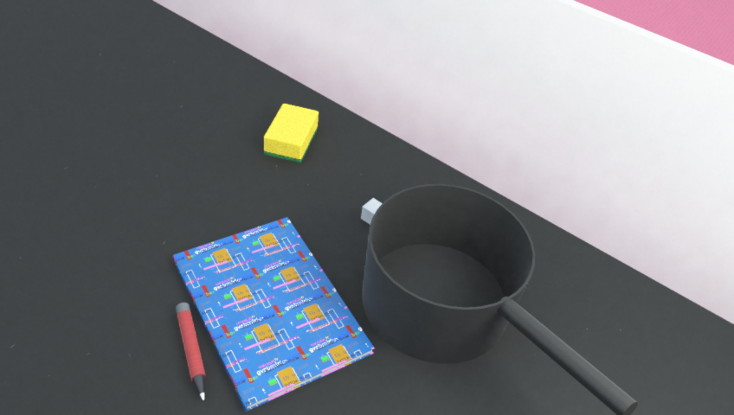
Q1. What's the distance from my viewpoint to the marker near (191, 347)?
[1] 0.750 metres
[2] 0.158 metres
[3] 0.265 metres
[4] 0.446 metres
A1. [1] 0.750 metres

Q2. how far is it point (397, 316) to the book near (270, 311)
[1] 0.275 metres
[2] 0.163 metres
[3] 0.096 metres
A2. [2] 0.163 metres

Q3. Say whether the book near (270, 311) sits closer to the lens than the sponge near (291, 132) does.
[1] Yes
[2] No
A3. [1] Yes

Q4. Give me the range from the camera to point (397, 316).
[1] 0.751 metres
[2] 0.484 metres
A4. [1] 0.751 metres

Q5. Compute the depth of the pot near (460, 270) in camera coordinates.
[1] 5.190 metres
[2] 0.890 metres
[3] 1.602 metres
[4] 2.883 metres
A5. [2] 0.890 metres

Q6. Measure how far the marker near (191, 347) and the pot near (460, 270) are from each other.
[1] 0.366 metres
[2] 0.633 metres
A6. [1] 0.366 metres

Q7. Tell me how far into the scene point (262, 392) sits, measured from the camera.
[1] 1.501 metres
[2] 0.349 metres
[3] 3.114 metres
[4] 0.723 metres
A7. [4] 0.723 metres

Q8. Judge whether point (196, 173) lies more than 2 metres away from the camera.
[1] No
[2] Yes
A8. [1] No

